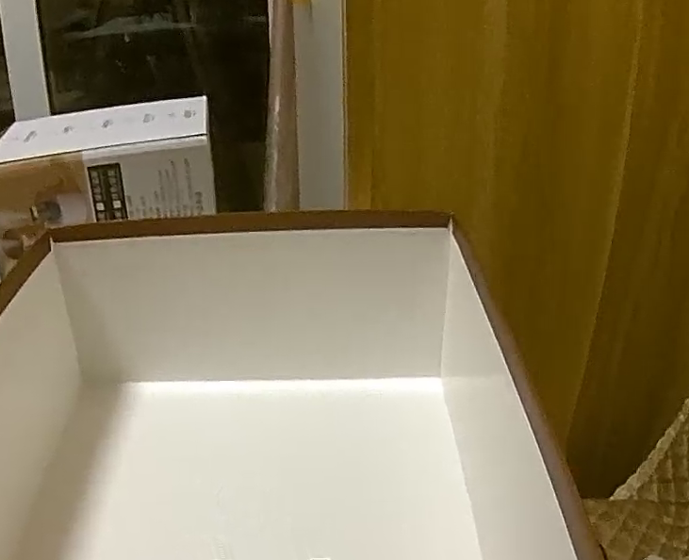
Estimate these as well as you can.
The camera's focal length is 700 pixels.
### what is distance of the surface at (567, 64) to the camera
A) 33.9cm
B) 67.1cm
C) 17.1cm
B)

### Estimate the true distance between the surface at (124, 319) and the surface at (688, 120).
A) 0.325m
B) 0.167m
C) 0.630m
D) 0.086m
C)

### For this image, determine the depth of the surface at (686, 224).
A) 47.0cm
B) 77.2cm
B)

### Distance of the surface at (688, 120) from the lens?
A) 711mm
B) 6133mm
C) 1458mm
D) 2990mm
A)

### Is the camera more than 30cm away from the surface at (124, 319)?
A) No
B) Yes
B)

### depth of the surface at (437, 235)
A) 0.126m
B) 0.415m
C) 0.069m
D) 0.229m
B)

